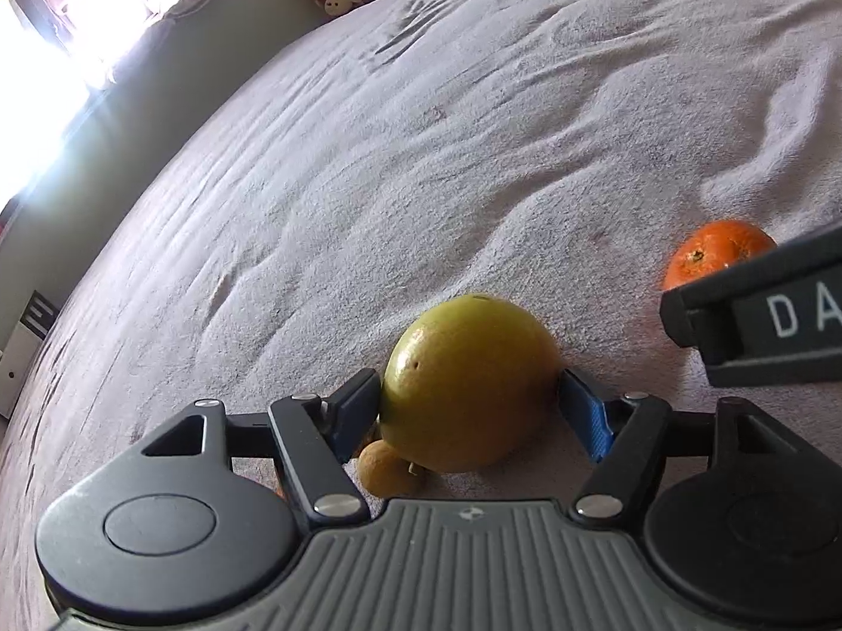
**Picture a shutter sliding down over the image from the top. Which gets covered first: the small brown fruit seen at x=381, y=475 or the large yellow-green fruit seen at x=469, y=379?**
the large yellow-green fruit

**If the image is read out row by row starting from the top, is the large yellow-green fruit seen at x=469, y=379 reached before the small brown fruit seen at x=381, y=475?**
yes

